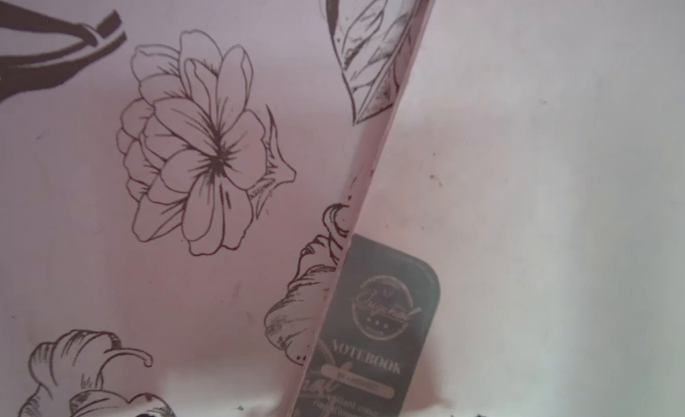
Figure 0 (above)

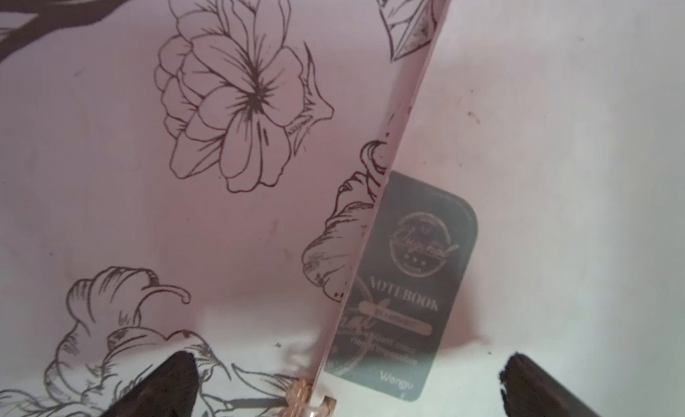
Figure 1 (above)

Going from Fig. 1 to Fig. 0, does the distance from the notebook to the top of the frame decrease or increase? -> increase
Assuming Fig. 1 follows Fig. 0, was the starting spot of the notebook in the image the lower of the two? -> yes
